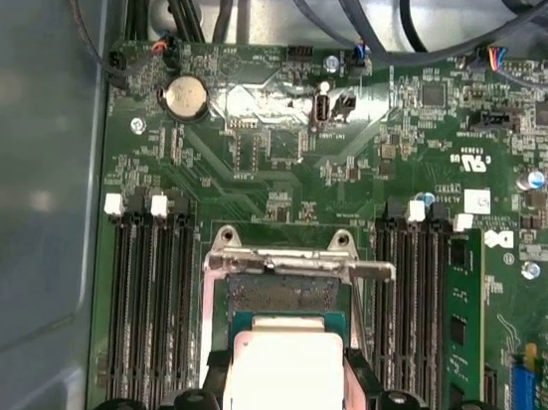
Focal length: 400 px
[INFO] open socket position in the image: (280, 295)
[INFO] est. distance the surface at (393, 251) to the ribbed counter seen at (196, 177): not in view
